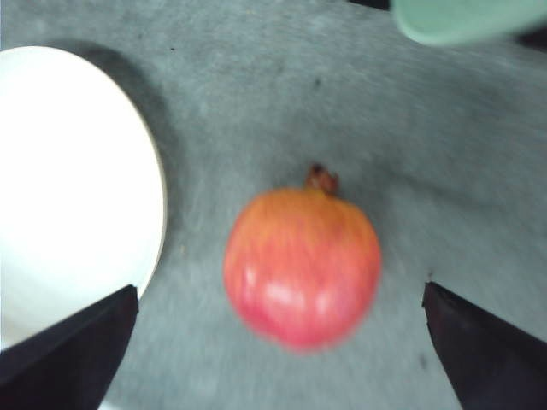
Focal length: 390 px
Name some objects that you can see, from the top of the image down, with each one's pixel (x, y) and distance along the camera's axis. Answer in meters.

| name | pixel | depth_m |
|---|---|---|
| white plate | [430, 22] | 0.142 |
| white plate | [83, 197] | 0.268 |
| red pomegranate | [302, 266] | 0.162 |

